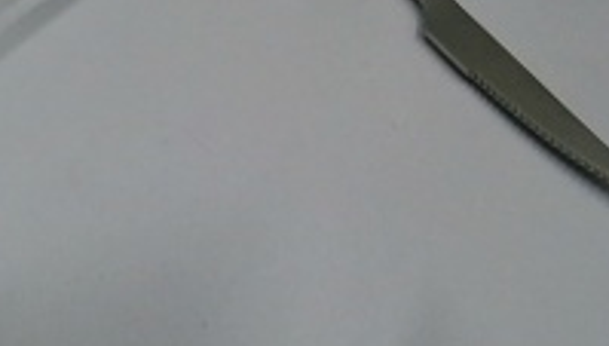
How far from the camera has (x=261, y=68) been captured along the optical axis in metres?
0.221

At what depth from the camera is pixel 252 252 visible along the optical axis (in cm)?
16.9

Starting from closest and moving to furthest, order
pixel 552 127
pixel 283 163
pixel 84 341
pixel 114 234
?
pixel 84 341 → pixel 114 234 → pixel 283 163 → pixel 552 127

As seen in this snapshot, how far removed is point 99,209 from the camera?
0.170 m

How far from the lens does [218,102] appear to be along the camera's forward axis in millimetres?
207

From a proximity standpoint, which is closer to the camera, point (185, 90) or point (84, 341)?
point (84, 341)

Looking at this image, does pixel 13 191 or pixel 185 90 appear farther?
pixel 185 90

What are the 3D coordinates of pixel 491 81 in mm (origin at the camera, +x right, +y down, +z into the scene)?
(60, -29, 228)

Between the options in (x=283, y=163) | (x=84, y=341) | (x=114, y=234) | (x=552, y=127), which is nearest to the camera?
(x=84, y=341)

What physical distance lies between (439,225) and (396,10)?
0.103 meters

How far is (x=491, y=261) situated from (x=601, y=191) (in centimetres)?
4.9

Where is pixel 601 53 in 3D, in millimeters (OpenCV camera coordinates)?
(106, -42, 257)

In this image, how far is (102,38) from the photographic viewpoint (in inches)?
8.68

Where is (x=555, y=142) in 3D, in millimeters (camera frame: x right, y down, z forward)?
(74, -9, 211)

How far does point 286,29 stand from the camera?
23.8 centimetres

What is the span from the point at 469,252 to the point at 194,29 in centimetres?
11.9

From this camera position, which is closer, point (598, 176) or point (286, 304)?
point (286, 304)

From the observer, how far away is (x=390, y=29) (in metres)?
0.248

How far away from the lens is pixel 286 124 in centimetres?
20.5

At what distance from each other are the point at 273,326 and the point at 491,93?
4.52 inches

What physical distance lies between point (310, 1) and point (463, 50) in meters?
0.058

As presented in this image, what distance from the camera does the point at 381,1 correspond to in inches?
10.22

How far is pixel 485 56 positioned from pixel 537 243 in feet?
0.253
